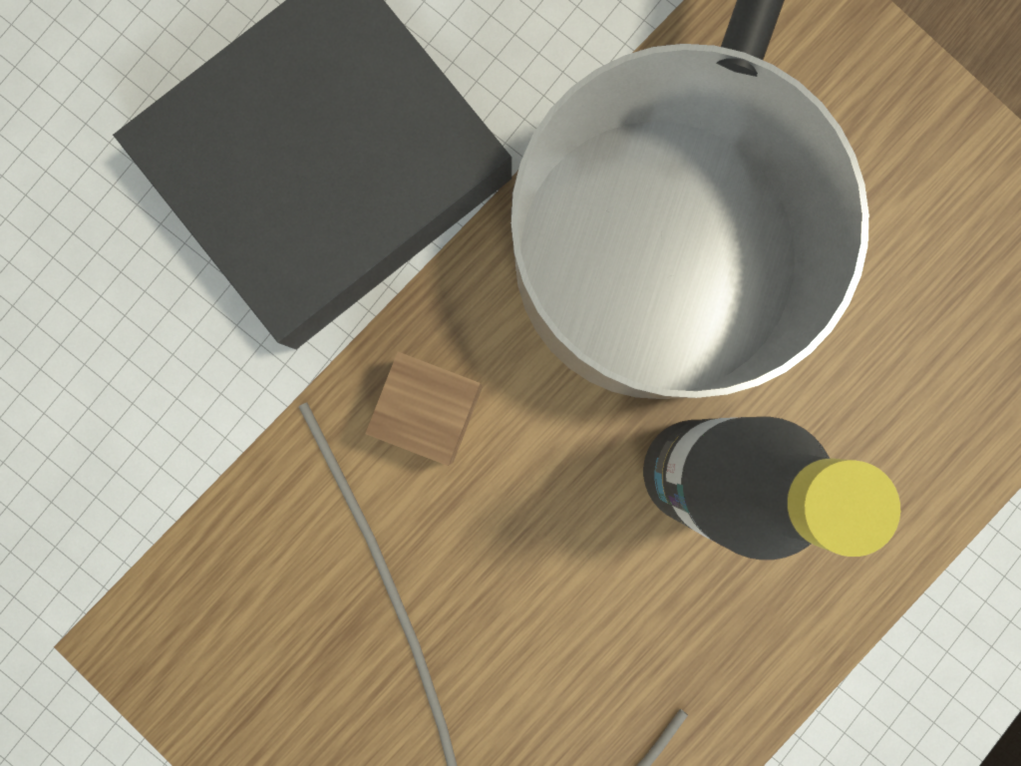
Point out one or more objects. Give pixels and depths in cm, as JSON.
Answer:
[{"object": "bottle", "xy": [768, 489], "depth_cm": 31.2}, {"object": "cube", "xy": [424, 409], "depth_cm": 45.9}]

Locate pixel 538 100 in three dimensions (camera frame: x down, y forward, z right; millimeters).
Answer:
(-167, 515, 17)

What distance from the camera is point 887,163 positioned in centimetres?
51.3

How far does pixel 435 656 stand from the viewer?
0.498 m

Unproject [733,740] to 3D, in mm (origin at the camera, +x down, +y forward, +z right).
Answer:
(203, 496, 126)

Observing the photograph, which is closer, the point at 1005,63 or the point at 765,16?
the point at 765,16

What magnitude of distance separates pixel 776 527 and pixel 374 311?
0.277 metres

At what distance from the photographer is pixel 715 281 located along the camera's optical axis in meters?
0.505

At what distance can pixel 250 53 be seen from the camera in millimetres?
472

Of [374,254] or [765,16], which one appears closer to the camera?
[765,16]

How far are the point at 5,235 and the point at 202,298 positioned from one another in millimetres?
122

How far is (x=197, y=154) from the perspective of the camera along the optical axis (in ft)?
1.539

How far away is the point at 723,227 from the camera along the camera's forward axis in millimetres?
507

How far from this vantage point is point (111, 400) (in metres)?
0.505

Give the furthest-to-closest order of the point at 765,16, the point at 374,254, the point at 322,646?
the point at 322,646, the point at 374,254, the point at 765,16

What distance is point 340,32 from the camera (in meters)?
0.473

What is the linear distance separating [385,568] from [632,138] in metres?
0.286

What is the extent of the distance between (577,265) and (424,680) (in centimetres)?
25.1
